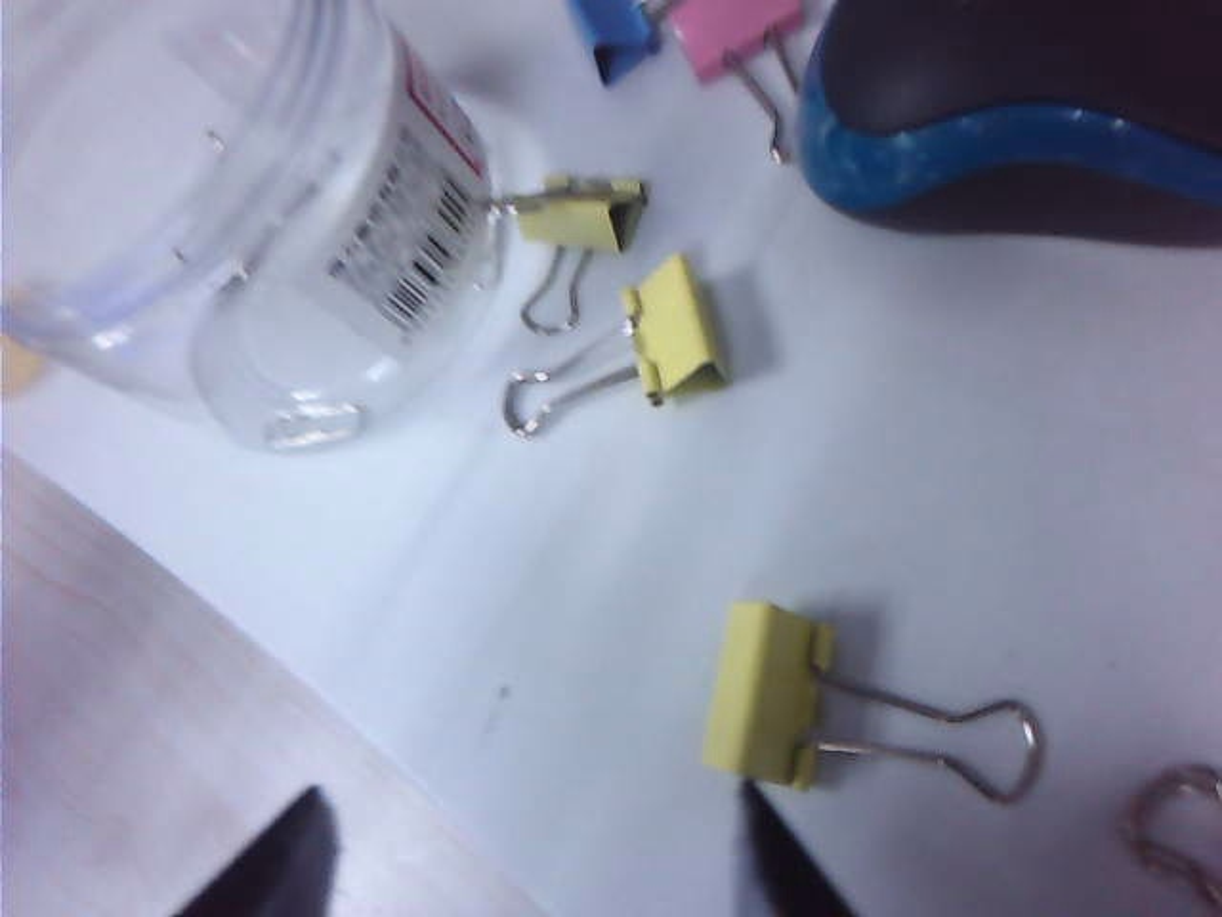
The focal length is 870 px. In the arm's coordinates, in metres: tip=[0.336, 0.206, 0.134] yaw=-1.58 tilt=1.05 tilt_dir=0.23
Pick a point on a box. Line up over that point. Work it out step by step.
Box: at (231, 191)
Spot straight below the gripper: (695, 823)
Gap right in the picture ~ -0.061 m
Gap up in the picture ~ 0.096 m
Picture right, in the arm's axes = (cos(yaw), sin(yaw)) = (cos(-1.58), sin(-1.58)) = (-0.009, -1.000)
Picture up, in the arm's axes = (-sin(yaw), cos(yaw)) = (1.000, -0.009)
Move = gap right * picture right + gap up * picture up = -0.061 * (-0.009, -1.000) + 0.096 * (1.000, -0.009) = (0.097, 0.060) m
New position = tip + move = (0.336, 0.206) + (0.097, 0.060) = (0.433, 0.266) m
Length of the move = sqrt(0.097**2 + 0.060**2) = 0.114 m
Lined up already (within 0.02 m)? 0.114 >= 0.02, so no
